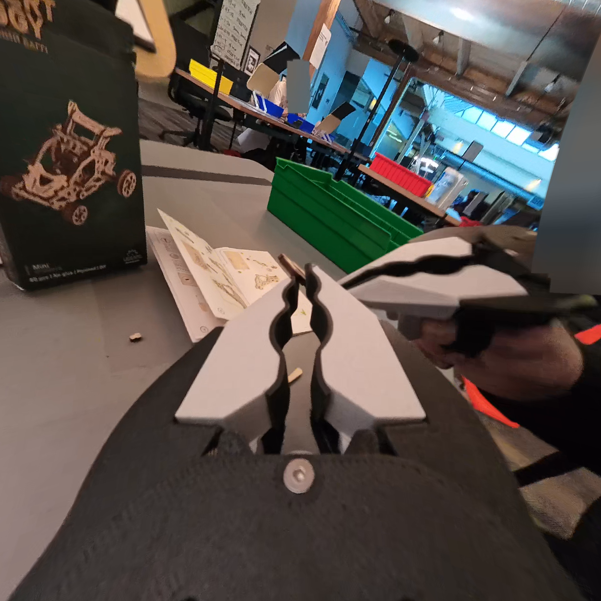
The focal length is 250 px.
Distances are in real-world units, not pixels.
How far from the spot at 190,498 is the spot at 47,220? Approximately 0.228 m
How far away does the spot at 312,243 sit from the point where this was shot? Approximately 0.500 m
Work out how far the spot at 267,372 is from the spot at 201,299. Approximately 0.171 m
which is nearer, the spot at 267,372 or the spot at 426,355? The spot at 267,372
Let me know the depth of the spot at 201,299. Approximately 0.226 m
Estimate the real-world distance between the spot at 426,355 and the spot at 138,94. Approximately 5.790 m
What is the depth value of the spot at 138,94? Approximately 4.059 m
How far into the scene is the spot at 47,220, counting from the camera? Approximately 0.179 m
